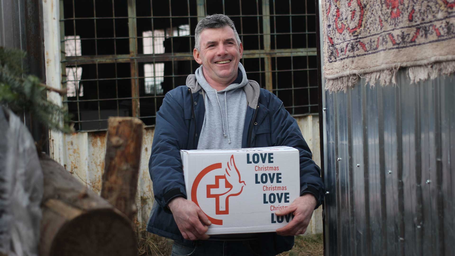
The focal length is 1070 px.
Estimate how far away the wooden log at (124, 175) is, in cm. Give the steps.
Edge pixels: (128, 116), (121, 212)
Real span ≈ 27.6 cm
Span in the image = √((128 − 121)² + (212 − 116)²) = 96 px
Distance from the camera = focal length × real span / span in the image = 1070 × 27.6 / 96 = 307.6 cm
